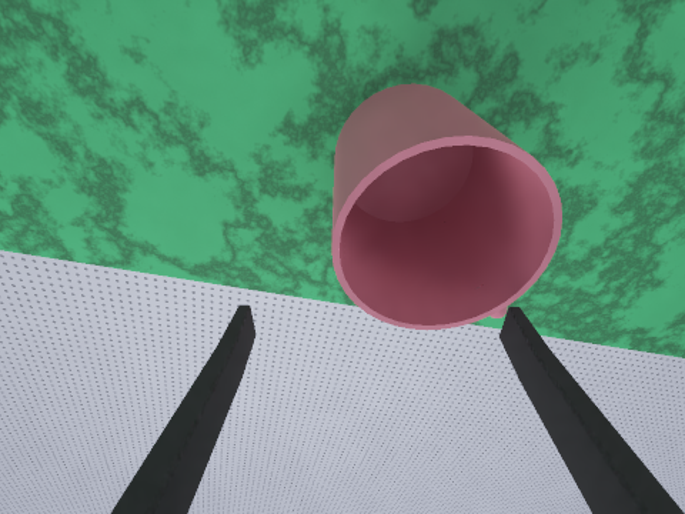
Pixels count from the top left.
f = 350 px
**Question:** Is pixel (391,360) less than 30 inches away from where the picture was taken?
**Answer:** no

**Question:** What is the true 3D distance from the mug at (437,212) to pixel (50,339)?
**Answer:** about 77.9 inches

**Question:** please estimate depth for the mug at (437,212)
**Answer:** about 9.3 inches

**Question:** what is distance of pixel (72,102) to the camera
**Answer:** about 8.0 inches

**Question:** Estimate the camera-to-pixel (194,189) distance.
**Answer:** about 9.2 inches

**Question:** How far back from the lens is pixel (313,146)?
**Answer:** about 8.5 inches

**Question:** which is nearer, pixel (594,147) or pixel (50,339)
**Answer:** pixel (594,147)

